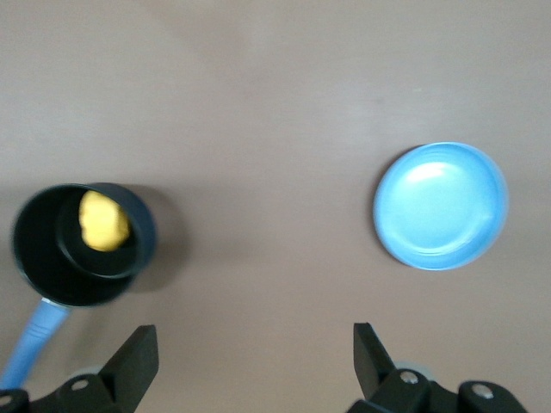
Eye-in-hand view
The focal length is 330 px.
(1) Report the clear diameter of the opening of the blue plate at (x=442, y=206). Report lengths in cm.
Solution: 18.6 cm.
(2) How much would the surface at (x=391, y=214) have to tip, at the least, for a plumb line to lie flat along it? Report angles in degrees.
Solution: 70 degrees.
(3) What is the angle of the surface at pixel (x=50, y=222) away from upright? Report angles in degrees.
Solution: 13 degrees.
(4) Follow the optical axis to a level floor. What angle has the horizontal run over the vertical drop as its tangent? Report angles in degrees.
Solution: 9 degrees.
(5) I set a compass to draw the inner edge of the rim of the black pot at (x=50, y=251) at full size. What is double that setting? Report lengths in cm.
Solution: 16.1 cm.
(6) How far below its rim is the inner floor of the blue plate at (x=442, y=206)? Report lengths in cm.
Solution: 1.5 cm.
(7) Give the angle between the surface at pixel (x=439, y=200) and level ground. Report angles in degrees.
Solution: 1 degree.
